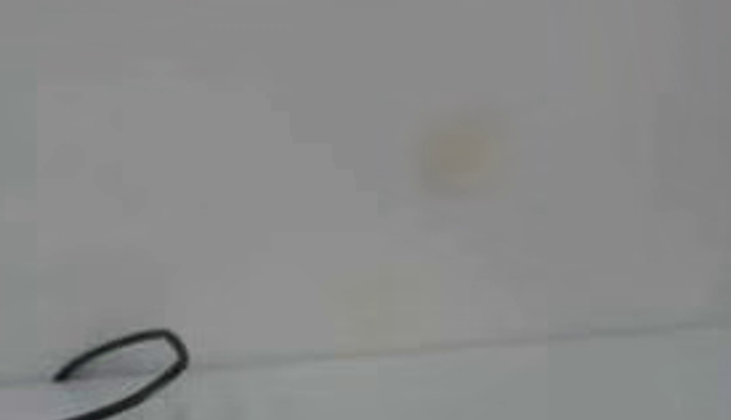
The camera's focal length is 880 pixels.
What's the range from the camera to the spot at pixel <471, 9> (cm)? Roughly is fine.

Approximately 57 centimeters

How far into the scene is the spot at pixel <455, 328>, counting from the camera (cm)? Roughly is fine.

Approximately 63 centimeters

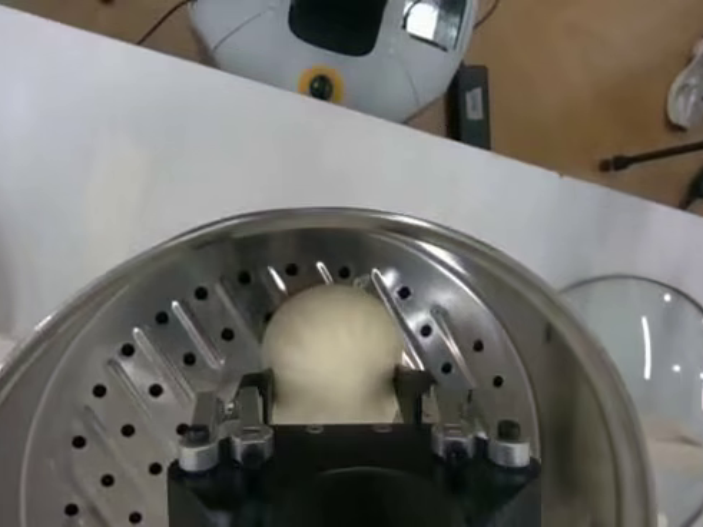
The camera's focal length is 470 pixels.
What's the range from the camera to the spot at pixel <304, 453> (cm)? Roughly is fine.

Approximately 15 centimeters

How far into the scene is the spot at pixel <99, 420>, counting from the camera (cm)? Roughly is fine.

Approximately 22 centimeters

